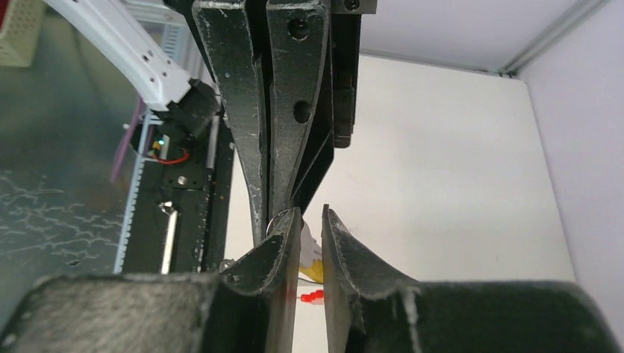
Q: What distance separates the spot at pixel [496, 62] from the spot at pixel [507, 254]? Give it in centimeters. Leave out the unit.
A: 51.0
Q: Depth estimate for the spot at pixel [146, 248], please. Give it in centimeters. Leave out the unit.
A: 51.5
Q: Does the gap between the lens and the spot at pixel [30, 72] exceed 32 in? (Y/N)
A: N
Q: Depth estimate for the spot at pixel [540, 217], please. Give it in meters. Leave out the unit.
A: 0.688
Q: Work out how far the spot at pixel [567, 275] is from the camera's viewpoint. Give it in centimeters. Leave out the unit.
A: 65.5
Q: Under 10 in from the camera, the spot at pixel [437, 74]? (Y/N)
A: N
